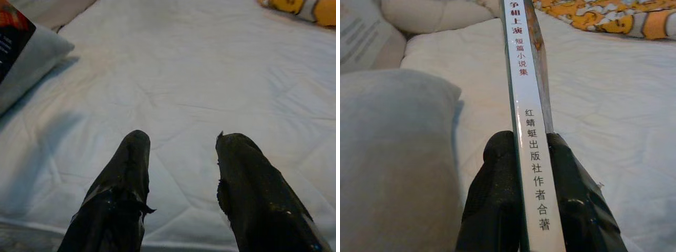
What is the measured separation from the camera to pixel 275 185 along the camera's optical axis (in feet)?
0.206

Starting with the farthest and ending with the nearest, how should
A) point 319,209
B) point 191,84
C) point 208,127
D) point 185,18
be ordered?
point 185,18, point 191,84, point 208,127, point 319,209

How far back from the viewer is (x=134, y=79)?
49.6 cm

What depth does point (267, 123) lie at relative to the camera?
350mm

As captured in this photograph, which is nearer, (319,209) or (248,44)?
(319,209)

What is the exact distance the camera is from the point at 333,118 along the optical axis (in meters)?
0.338

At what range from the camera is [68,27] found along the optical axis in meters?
0.853

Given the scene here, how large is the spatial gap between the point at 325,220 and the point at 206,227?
0.482ft

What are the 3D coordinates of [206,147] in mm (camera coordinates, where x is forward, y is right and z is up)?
(329, 61, -38)

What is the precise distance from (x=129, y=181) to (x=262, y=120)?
1.110ft

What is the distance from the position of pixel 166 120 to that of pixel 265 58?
30.1 cm

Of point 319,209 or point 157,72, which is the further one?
point 157,72

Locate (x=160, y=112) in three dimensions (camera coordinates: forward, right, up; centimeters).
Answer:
(39.7, -1.3, 2.0)

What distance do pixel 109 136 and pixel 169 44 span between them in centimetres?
38.7

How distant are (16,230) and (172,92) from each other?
37.0 centimetres

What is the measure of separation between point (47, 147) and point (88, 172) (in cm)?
10.4

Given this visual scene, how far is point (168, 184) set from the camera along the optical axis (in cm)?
30.2

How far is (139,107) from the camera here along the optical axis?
1.366 feet

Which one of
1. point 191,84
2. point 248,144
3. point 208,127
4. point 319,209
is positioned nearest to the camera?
point 248,144

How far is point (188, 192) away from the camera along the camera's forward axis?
296mm

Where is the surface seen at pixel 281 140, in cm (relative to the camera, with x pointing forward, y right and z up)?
(32.2, 17.5, -2.7)

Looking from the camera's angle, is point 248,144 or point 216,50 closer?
point 248,144

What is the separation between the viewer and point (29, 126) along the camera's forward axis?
406 millimetres
